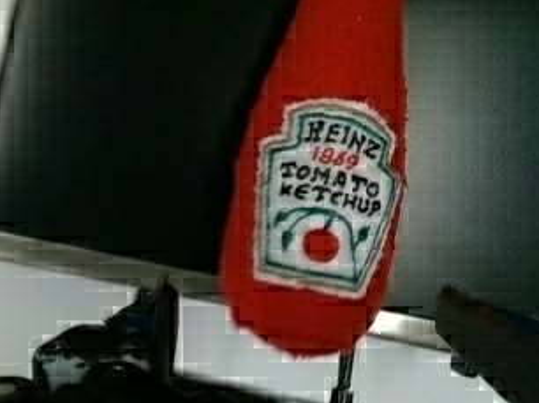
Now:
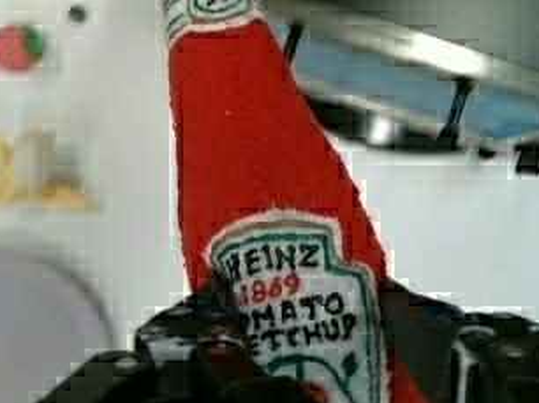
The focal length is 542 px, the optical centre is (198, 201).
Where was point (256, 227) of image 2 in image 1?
moved
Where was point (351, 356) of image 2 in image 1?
moved
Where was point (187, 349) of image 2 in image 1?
on the gripper
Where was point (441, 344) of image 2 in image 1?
on the gripper
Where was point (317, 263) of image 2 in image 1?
moved
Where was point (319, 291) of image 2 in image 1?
moved
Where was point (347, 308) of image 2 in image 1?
moved
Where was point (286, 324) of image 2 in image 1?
moved
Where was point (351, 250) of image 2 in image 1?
moved
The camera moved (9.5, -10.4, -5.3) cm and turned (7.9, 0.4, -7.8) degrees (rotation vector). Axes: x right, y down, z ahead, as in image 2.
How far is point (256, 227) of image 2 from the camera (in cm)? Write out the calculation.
Match in image 1: it moved, so can't triangulate
Estimated depth: about 15.3 cm
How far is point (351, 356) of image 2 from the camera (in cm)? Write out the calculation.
Match in image 1: it moved, so can't triangulate
Estimated depth: about 14.4 cm
